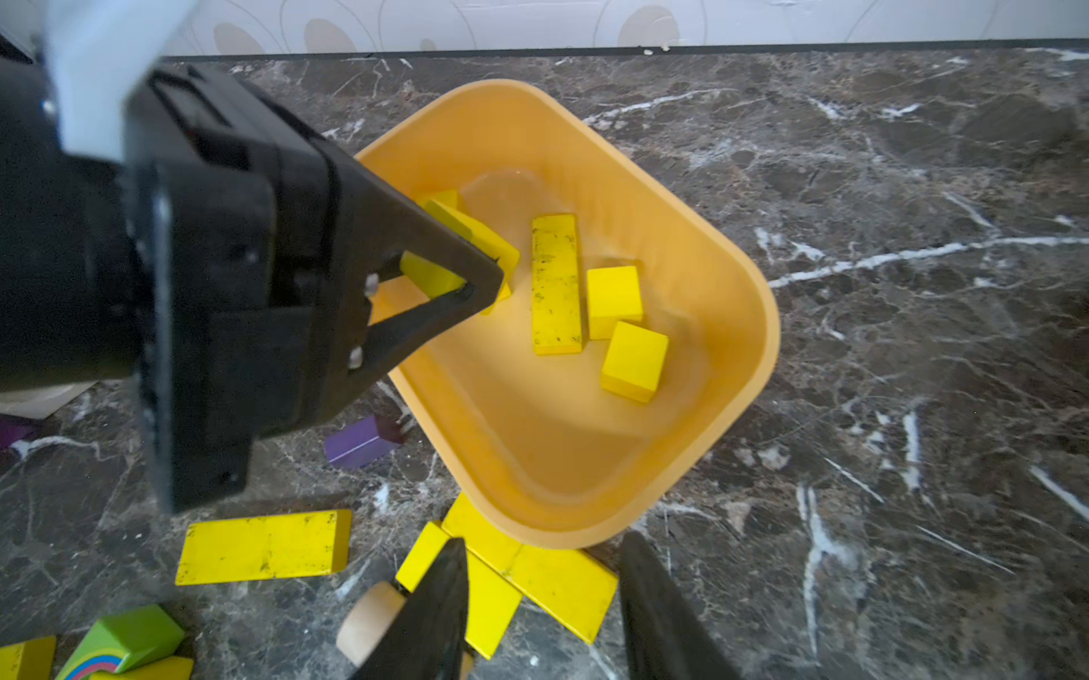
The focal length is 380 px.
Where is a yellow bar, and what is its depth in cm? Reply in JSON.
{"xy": [281, 546], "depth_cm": 20.7}
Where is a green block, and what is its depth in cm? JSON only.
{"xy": [134, 638], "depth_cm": 19.1}
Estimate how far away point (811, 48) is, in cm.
32.4
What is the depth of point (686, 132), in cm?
29.9
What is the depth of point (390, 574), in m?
0.21
